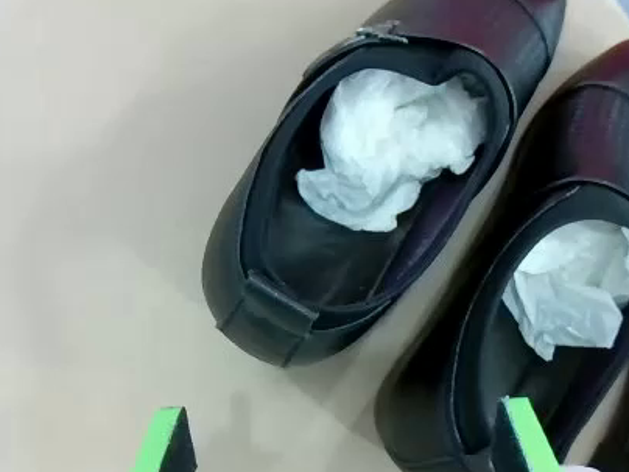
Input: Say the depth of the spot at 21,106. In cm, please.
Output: 26.2
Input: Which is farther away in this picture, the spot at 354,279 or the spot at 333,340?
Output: spot at 354,279
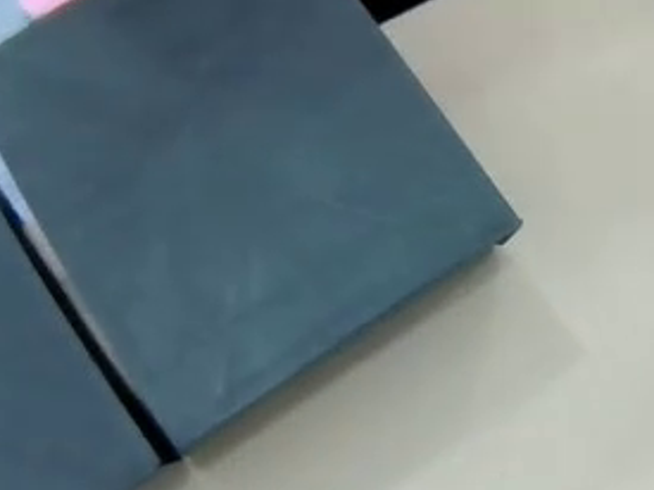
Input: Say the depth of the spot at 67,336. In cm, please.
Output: 43.0
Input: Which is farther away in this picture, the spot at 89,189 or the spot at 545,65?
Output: spot at 545,65
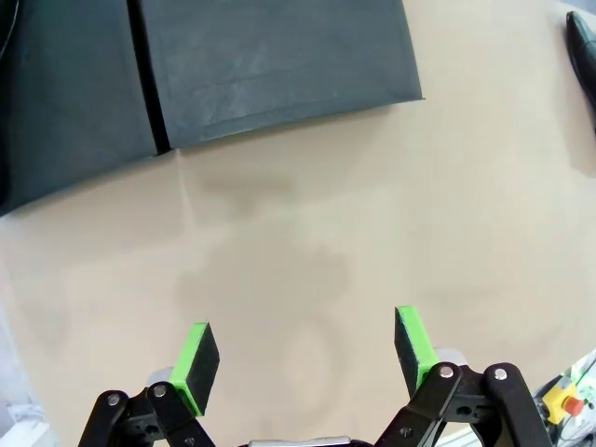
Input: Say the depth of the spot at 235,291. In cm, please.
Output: 31.3
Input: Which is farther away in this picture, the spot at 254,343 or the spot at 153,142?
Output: spot at 254,343
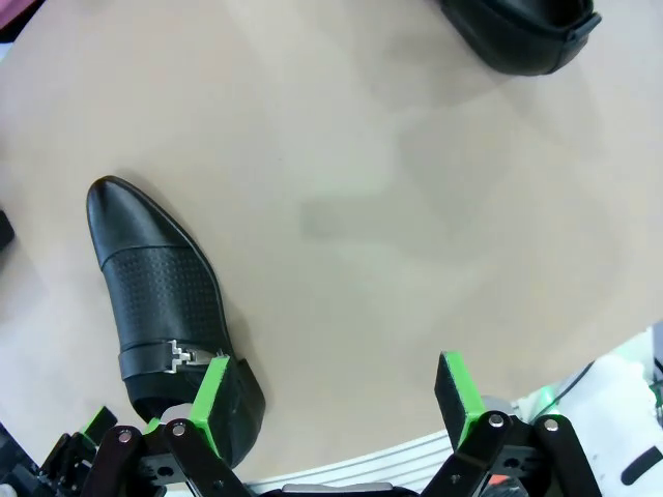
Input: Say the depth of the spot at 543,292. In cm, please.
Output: 28.3
